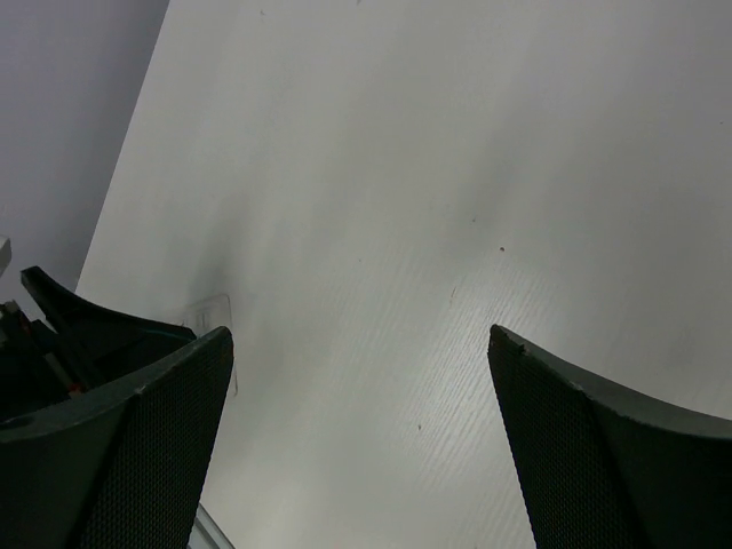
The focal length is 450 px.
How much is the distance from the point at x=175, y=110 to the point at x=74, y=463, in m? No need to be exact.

0.55

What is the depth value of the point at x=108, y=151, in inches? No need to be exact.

25

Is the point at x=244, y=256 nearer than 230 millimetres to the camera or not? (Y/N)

N.

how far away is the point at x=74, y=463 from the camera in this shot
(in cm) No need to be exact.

7

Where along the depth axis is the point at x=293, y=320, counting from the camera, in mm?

396

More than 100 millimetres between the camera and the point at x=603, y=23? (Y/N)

Y.

